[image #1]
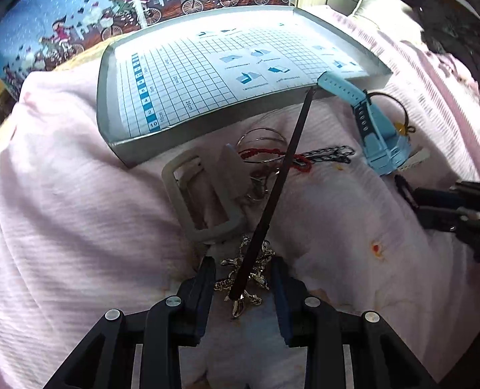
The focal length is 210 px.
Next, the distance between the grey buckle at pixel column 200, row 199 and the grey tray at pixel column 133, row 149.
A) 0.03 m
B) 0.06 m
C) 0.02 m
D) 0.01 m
B
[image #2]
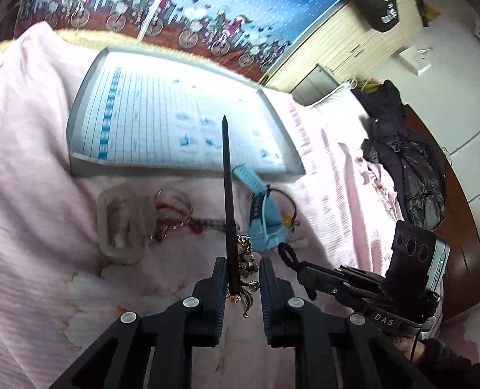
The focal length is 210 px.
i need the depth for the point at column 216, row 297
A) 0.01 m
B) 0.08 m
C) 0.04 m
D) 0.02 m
B
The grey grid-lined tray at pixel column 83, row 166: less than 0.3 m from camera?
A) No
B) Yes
B
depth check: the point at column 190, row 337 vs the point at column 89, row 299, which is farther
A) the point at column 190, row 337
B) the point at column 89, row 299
B
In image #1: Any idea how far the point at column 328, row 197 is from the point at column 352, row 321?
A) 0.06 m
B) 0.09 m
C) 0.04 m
B
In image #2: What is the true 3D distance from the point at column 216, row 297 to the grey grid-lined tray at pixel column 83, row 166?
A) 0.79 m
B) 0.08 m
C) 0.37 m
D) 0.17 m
D
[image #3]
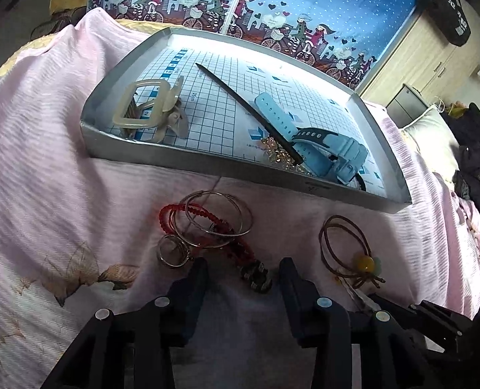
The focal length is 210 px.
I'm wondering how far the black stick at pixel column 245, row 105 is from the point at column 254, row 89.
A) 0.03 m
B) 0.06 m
B
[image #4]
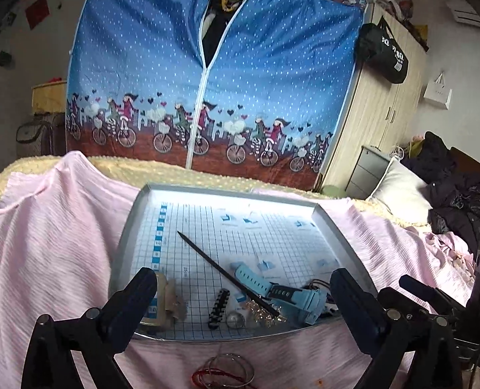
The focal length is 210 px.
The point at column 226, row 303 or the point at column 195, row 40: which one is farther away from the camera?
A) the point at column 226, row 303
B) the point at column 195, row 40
B
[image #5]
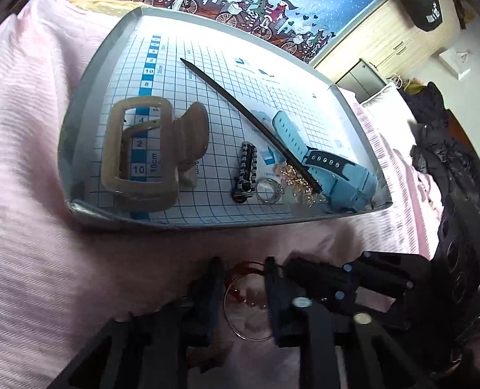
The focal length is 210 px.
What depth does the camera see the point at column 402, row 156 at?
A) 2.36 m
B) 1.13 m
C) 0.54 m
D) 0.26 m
C
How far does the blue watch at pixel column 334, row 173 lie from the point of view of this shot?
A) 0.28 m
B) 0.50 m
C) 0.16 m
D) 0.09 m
C
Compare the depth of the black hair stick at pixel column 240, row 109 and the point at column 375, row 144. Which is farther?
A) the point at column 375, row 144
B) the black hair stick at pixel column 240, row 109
A
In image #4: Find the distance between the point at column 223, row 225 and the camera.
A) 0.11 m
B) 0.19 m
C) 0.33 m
C
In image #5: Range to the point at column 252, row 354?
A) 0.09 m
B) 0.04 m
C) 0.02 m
A
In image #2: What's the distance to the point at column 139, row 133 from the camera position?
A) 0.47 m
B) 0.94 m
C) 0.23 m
C
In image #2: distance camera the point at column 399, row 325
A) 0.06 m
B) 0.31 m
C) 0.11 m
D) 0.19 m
C
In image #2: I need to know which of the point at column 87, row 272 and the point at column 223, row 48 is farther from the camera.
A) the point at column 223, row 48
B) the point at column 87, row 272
A
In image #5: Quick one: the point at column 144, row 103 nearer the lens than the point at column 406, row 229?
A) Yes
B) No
A
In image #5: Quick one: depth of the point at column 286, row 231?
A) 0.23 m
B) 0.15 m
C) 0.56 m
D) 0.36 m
B
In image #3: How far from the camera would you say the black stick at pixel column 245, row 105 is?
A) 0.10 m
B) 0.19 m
B
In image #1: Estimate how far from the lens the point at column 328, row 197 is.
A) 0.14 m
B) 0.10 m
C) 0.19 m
A
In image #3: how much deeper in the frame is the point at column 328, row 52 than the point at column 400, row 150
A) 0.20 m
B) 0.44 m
B
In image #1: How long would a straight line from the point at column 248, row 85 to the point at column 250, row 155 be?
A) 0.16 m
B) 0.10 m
B
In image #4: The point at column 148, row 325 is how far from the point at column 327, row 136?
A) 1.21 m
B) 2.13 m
A
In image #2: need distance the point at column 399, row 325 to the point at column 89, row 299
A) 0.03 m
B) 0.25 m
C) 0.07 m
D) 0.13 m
B
